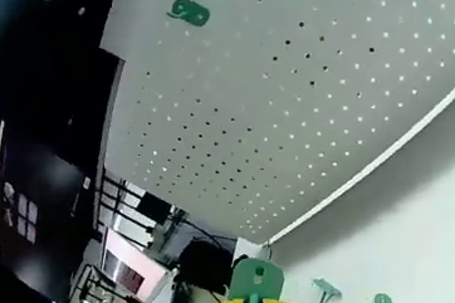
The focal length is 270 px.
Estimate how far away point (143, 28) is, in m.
0.266
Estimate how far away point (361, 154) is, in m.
0.345
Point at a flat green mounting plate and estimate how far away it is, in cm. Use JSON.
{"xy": [255, 279], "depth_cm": 12.1}
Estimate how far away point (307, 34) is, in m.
0.250
